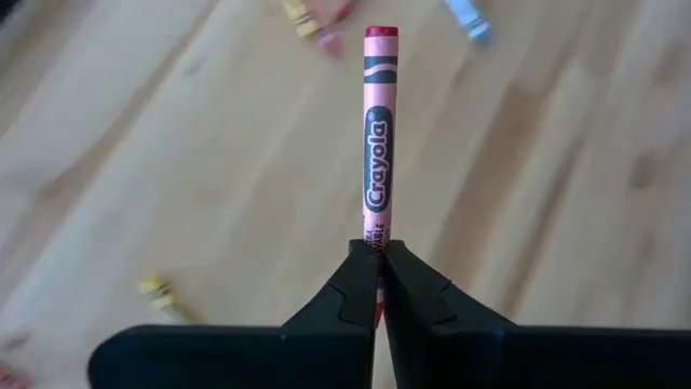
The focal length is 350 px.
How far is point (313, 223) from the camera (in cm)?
24.6
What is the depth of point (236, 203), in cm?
23.6
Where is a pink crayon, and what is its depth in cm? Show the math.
Location: (380, 36)
Opposite edges: (379, 251), (381, 27)
Span in the image = sqrt((381 - 379)^2 + (251 - 27)^2) = 224 px
True span ≈ 5.8 cm
Depth = focal length * true span / span in the image = 350 * 5.8 / 224 = 9.1 cm
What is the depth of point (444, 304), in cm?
6.5
